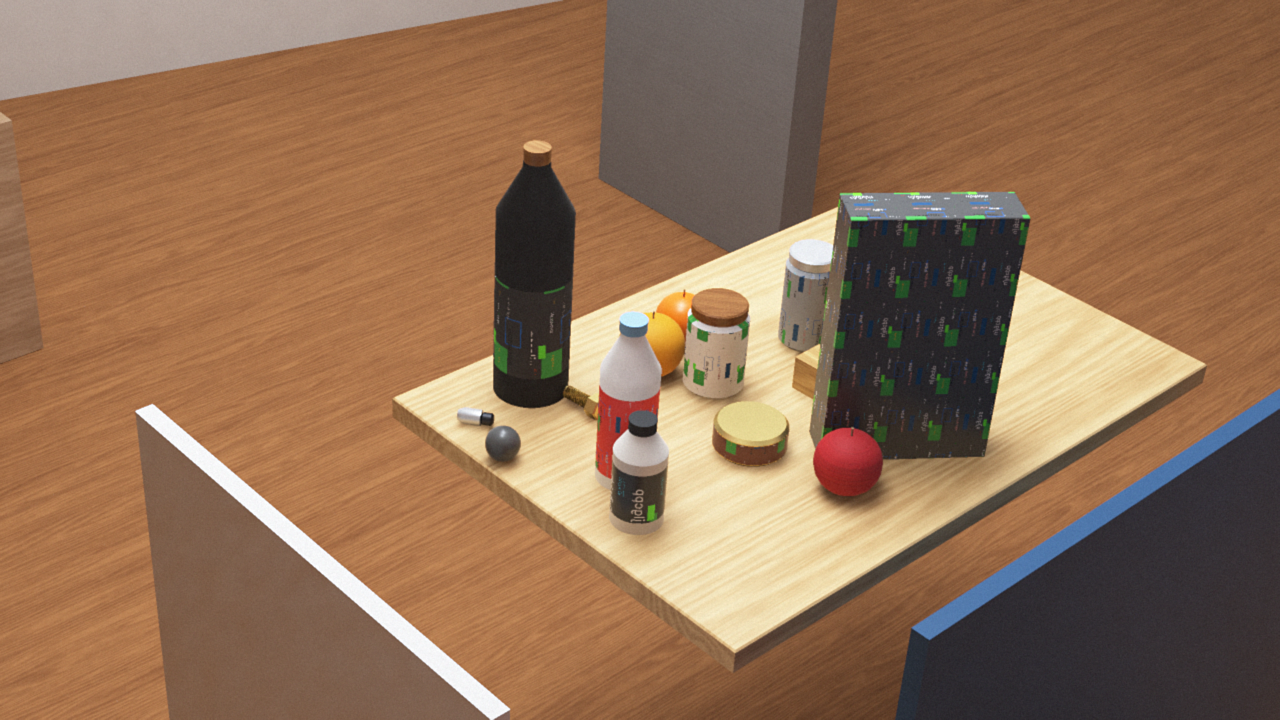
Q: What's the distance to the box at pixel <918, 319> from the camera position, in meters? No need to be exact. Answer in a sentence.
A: The distance from the camera to the box at pixel <918, 319> is 2.0 metres.
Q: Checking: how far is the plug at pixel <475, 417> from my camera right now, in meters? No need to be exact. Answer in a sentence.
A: The camera is separated from the plug at pixel <475, 417> by 2.1 metres.
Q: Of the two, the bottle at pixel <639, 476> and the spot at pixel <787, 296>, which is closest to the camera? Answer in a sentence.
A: In this photo, of the bottle at pixel <639, 476> and the spot at pixel <787, 296>, the one closer to the camera is the bottle at pixel <639, 476>.
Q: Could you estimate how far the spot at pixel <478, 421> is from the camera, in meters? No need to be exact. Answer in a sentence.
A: From the viewpoint of this photo, the spot at pixel <478, 421> is 2.1 metres away.
